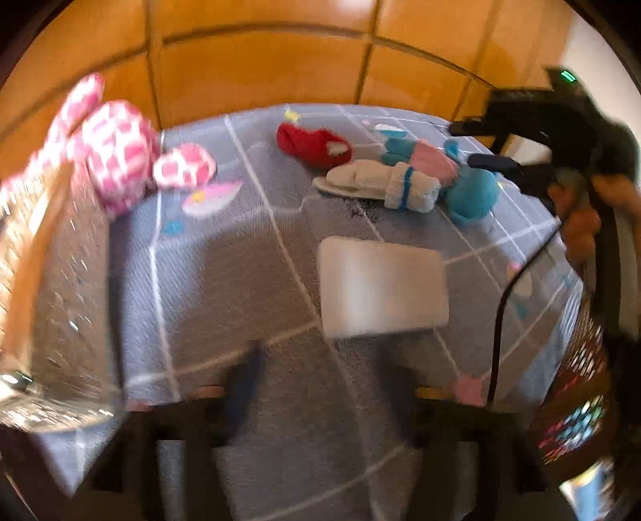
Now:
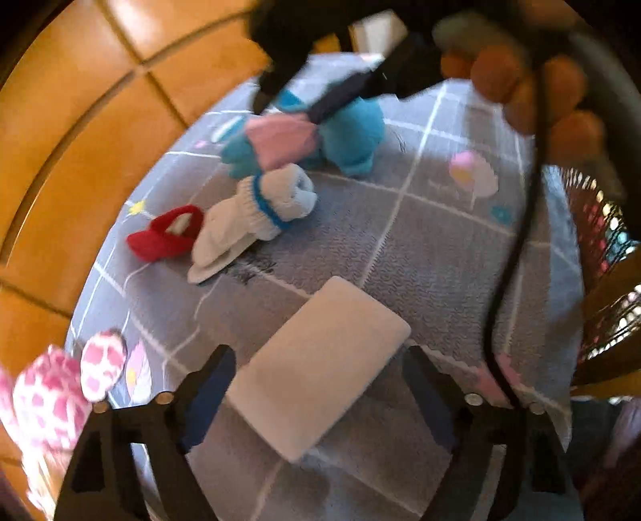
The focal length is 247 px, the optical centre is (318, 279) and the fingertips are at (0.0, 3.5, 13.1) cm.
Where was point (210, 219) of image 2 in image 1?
[358, 164]
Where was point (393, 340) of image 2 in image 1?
[434, 317]
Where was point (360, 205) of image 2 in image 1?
[447, 236]
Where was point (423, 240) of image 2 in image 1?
[470, 282]
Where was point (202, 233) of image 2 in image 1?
[344, 166]
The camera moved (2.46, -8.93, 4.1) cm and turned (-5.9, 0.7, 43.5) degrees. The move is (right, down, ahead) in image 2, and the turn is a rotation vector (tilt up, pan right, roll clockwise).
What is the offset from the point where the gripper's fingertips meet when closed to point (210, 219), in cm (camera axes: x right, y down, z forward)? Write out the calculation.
In image 1: (358, 164)
Lens distortion: too large to triangulate
Depth ≈ 18.0 cm
Right of the camera ≈ -8.7 cm
Down from the camera ≈ -4.8 cm
From the fingertips = (right, down, depth) - fingertips = (-8.7, -4.8, 18.0) - (0.0, 3.5, 13.1) = (-8.7, -8.3, 4.9) cm
Is that point where the fingertips would close? no
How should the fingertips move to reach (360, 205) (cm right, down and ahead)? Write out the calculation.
In image 1: (447, 236)
Lens distortion: too large to triangulate
Depth ≈ 18.2 cm
Right of the camera ≈ 3.2 cm
Down from the camera ≈ -5.7 cm
From the fingertips = (right, down, depth) - fingertips = (3.2, -5.7, 18.2) - (0.0, 3.5, 13.1) = (3.2, -9.2, 5.1) cm
Is that point where the fingertips would close? no
